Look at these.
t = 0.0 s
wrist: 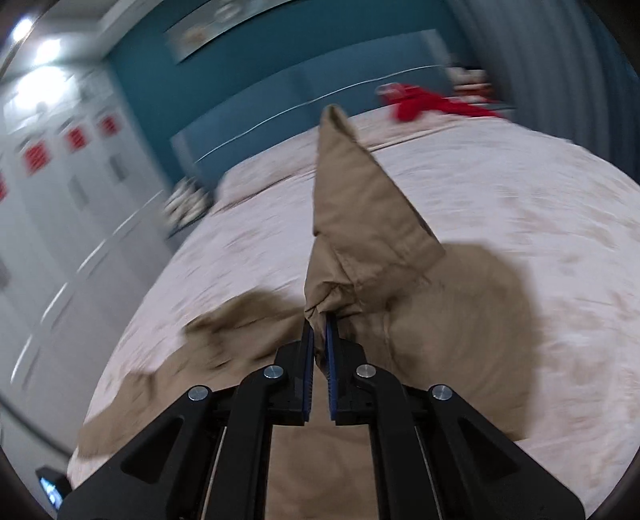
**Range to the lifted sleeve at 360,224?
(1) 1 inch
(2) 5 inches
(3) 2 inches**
2

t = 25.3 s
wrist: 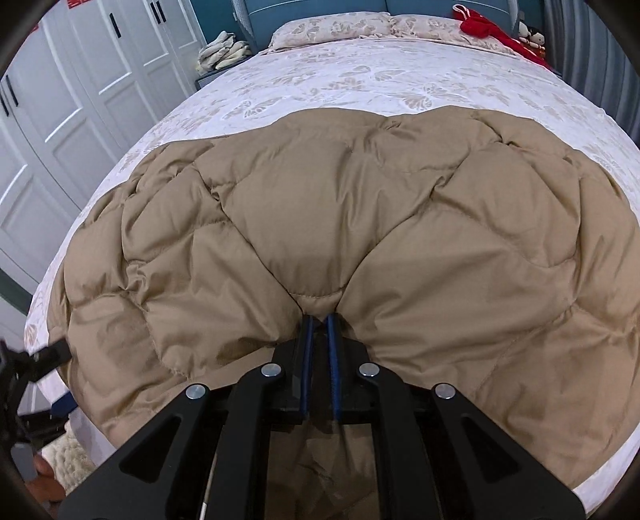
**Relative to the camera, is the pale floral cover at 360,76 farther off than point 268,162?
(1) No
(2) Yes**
2

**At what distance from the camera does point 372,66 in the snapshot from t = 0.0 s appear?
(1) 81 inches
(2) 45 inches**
2

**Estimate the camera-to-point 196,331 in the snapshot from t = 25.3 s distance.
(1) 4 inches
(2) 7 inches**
1

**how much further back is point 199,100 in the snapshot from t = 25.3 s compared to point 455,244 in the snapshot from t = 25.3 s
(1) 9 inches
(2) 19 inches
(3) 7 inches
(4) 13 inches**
2

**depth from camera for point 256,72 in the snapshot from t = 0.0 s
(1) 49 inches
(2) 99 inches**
1

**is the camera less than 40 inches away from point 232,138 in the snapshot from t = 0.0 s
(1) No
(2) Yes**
1

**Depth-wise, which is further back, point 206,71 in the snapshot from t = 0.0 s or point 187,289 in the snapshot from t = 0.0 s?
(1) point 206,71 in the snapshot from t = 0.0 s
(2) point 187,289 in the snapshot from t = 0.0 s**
1

